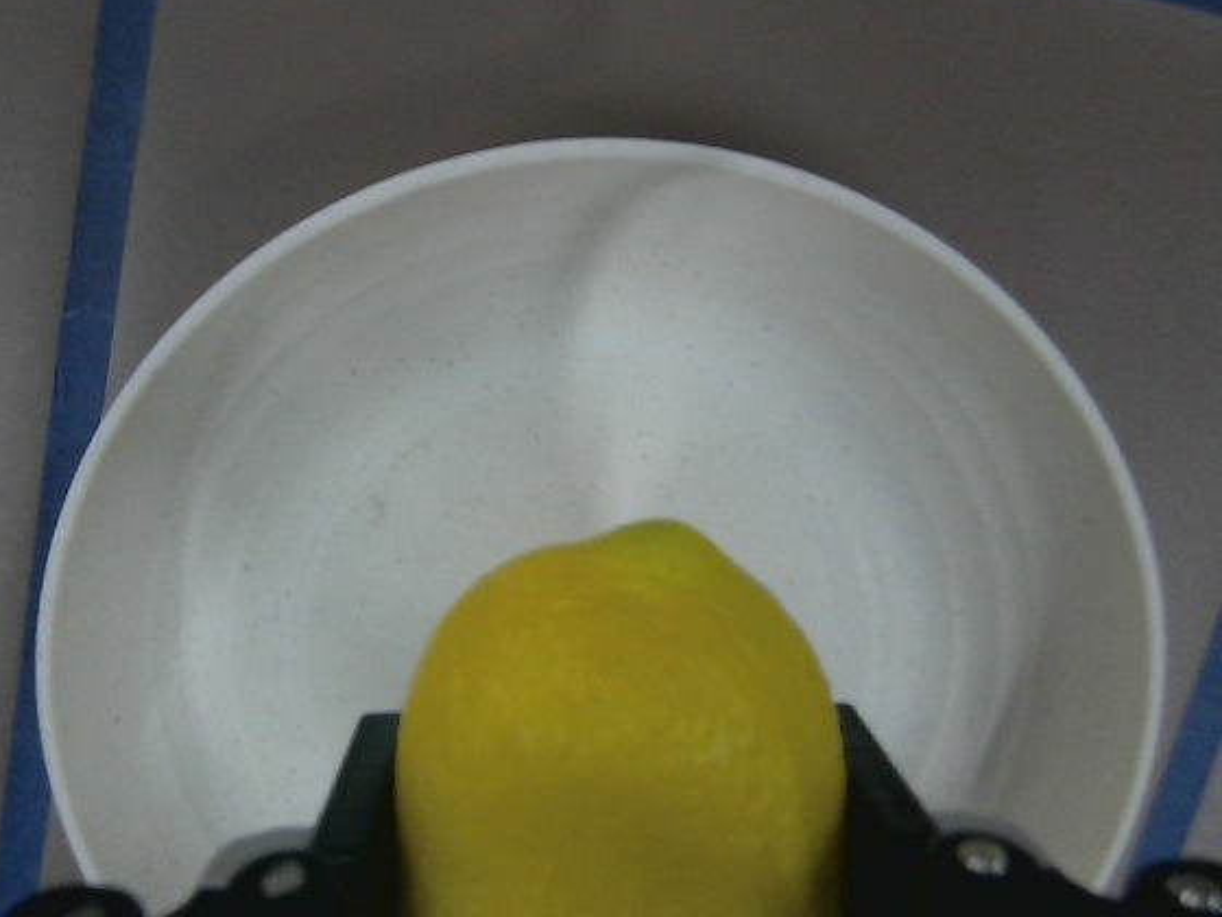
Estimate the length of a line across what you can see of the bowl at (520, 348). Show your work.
Actual span ≈ 18.4 cm
Edges: (55, 533), (1140, 505)
Span in the image = √((1140 − 55)² + (533 − 505)²) = 1085 px
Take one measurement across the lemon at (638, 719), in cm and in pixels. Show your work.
Actual span ≈ 6.2 cm
Edges: (402, 719), (836, 719)
Span in the image = 836 − 402 = 434 px
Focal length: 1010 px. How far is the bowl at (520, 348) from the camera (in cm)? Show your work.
Distance = focal length × actual span ÷ span in the image = 1010 × 18.4 ÷ 1085 = 17.1 cm
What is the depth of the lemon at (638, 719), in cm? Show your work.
Distance = focal length × actual span ÷ span in the image = 1010 × 6.2 ÷ 434 = 14.4 cm
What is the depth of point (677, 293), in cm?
18.5
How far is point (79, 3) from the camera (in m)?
0.184
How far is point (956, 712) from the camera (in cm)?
20.1
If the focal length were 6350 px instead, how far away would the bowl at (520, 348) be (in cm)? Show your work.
Distance = focal length × actual span ÷ span in the image = 6350 × 18.4 ÷ 1085 = 107.7 cm
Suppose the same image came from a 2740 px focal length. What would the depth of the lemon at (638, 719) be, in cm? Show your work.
Distance = focal length × actual span ÷ span in the image = 2740 × 6.2 ÷ 434 = 39.1 cm
